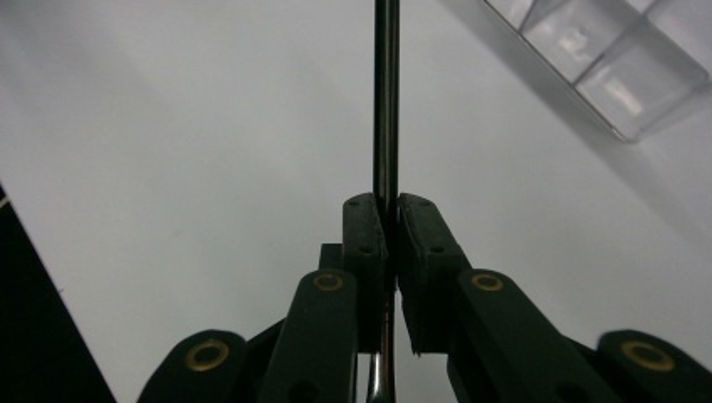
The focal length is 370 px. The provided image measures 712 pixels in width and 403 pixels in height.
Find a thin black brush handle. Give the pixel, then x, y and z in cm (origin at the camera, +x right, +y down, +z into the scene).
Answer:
(385, 99), at (0.7, -2.4, 8.7)

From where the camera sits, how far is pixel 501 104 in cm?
19.6

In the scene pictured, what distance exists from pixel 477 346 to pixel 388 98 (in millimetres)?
57

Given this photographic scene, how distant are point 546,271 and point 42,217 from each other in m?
0.278

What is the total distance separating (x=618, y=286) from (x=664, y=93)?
0.336ft

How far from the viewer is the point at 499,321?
6.1 centimetres

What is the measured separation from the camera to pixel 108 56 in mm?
226

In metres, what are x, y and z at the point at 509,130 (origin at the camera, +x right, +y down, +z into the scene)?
(0.083, -0.038, 0.193)

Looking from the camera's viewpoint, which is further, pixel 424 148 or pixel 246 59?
pixel 246 59

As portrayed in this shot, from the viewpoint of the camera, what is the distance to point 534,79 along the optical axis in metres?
0.197

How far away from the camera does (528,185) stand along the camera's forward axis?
0.187 metres

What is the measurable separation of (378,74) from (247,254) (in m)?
0.138

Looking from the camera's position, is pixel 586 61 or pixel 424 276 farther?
pixel 586 61

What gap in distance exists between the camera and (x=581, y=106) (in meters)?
0.191

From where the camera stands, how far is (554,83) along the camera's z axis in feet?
0.640

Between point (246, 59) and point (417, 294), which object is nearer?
point (417, 294)

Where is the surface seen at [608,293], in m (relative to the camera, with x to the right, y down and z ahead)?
(0.122, 0.044, 0.174)

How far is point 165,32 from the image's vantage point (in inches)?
8.90
